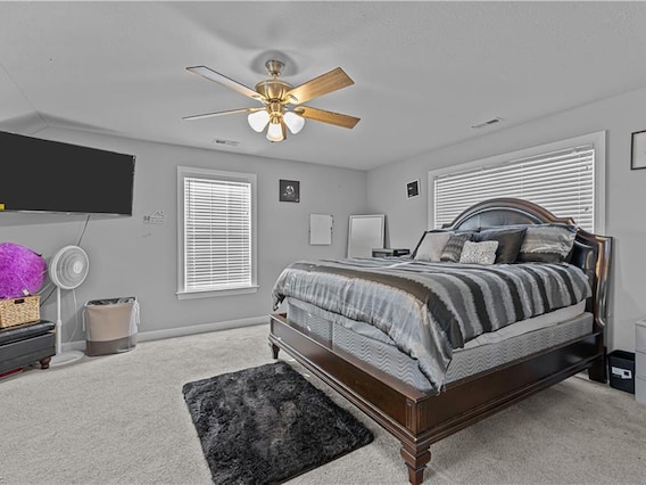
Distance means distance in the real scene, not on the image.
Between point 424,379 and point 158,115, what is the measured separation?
3.32 metres

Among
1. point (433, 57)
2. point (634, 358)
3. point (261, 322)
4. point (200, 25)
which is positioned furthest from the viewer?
point (261, 322)

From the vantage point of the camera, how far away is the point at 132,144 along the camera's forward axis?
4043 millimetres

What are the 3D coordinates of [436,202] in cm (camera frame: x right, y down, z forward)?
(161, -57, 461)

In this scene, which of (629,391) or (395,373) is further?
(629,391)

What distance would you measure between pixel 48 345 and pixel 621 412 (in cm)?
483

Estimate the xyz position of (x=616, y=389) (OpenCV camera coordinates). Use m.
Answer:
(2.38, 1.19, 2.61)

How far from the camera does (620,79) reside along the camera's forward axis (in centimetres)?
254

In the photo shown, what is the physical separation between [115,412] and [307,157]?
12.7 ft

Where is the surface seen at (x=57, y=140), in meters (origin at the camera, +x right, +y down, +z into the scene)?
(-2.89, -1.11, 3.64)

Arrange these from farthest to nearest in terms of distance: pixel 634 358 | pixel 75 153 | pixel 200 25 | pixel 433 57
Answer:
pixel 75 153 → pixel 634 358 → pixel 433 57 → pixel 200 25

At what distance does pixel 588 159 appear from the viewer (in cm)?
308

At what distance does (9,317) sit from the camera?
3031mm

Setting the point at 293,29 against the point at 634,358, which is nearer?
the point at 293,29

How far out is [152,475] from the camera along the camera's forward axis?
173 cm

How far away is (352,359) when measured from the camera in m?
2.21

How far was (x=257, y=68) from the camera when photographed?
2344mm

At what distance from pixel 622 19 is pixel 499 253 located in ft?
5.97

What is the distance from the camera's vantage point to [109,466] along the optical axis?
1807mm

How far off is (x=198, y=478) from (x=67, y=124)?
12.1 feet

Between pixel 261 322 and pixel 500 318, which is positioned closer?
pixel 500 318

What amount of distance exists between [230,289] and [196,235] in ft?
2.94

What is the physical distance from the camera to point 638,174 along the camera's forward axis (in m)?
2.73
